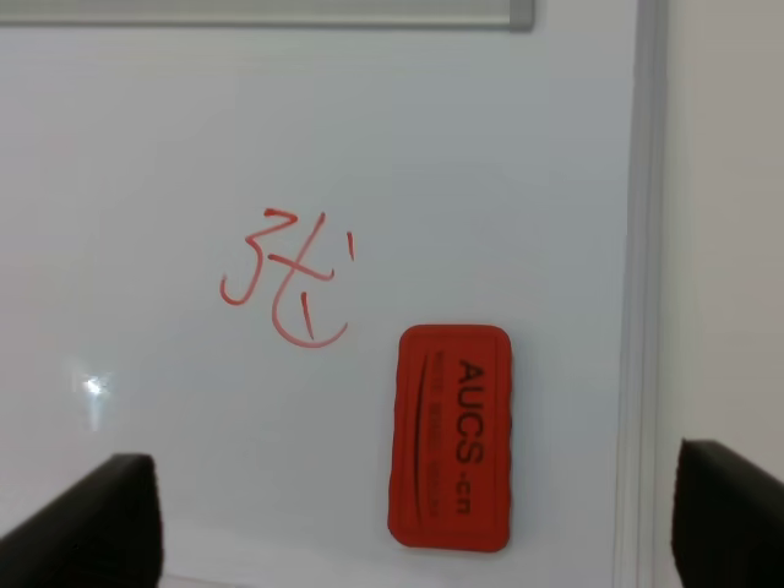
Hey, is the eraser within 43 cm of your fingertips right now?
(A) No (B) Yes

B

